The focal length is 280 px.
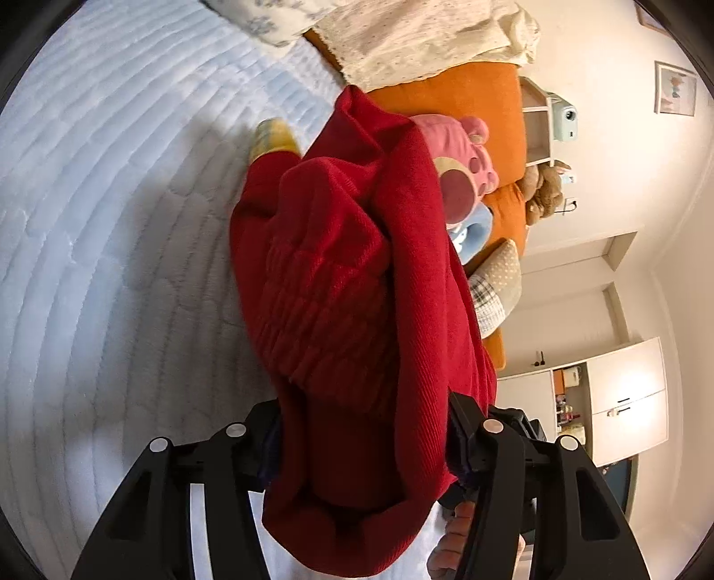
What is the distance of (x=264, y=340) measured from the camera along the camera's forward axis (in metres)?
0.089

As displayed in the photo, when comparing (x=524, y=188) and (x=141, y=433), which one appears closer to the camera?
(x=141, y=433)

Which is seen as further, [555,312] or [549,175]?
[555,312]

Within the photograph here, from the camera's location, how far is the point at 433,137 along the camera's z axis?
45.5cm

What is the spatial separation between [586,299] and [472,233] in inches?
97.00

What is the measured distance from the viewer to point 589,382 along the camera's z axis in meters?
1.642

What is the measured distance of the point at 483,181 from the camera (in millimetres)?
551

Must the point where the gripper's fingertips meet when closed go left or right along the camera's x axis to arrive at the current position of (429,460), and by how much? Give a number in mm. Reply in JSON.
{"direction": "right", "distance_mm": 21}

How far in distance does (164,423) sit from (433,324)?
5.16 inches

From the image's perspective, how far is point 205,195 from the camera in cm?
14.9

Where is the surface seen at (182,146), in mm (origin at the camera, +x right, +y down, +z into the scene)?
(-116, -106, 129)

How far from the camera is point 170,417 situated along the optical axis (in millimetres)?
106

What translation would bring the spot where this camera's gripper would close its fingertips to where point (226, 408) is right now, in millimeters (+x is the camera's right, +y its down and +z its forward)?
(-76, 23, 6)

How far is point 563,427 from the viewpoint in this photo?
1.747 meters

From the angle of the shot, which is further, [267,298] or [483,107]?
[483,107]

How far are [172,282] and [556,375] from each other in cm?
256.2

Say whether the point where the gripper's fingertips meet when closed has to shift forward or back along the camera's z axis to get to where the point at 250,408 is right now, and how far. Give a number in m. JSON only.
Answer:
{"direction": "forward", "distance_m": 0.022}

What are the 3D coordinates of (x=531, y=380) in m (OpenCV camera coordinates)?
(1.465, 0.624, 1.952)

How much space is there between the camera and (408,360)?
7.8 centimetres

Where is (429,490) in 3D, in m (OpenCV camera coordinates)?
(0.022, 0.059, 0.072)

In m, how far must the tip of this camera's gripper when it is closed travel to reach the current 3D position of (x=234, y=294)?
0.095

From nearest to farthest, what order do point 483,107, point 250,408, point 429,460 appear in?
1. point 429,460
2. point 250,408
3. point 483,107

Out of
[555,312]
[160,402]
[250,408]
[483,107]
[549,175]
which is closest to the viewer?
[160,402]

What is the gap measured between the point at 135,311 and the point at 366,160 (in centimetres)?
12.7

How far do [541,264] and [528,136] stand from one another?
182.1 centimetres

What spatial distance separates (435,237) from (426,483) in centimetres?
8.2

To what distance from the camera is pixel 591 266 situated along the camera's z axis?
2029mm
